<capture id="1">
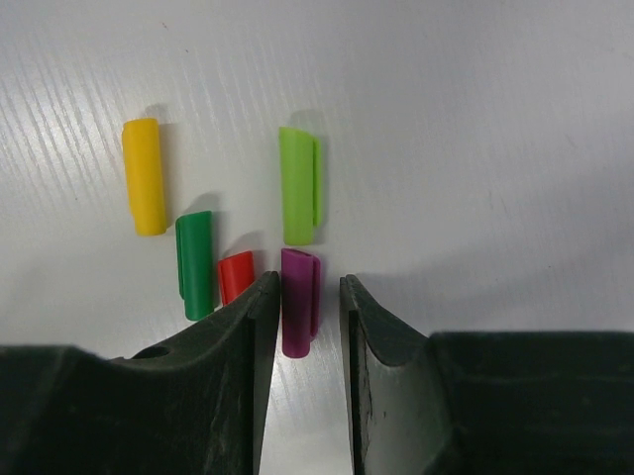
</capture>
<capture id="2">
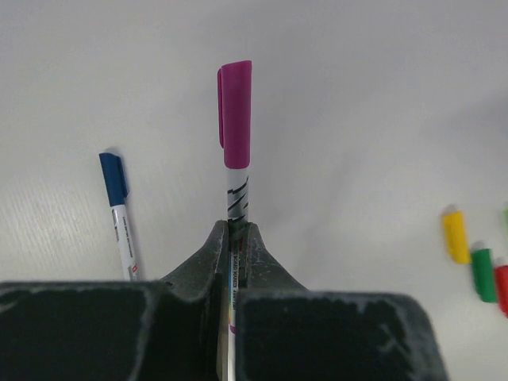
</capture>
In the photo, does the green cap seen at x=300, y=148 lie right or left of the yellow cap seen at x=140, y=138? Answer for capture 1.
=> Right
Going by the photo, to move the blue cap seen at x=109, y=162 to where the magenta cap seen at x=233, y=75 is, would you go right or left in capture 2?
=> Right
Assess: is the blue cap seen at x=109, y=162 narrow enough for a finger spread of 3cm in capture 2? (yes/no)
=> Yes
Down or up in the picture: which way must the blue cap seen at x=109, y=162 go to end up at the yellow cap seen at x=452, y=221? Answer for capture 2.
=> Down
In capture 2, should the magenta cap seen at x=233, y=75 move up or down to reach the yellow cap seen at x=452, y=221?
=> Down
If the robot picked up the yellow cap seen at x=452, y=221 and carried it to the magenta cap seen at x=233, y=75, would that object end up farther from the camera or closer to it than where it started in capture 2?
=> Closer
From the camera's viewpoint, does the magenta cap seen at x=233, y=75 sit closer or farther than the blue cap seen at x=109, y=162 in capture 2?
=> Closer
